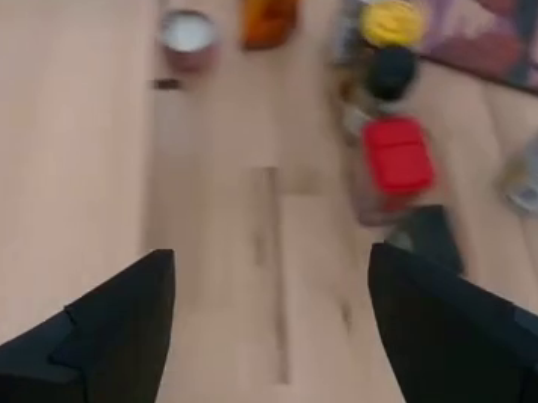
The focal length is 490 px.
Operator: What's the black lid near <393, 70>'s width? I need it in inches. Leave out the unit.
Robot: 1.3
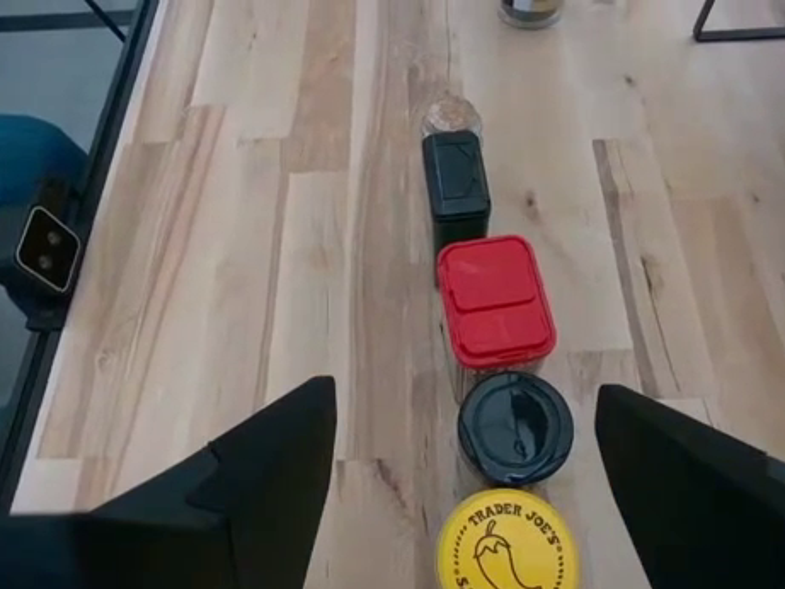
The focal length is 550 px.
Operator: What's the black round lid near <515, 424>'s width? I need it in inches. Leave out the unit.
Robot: 1.7
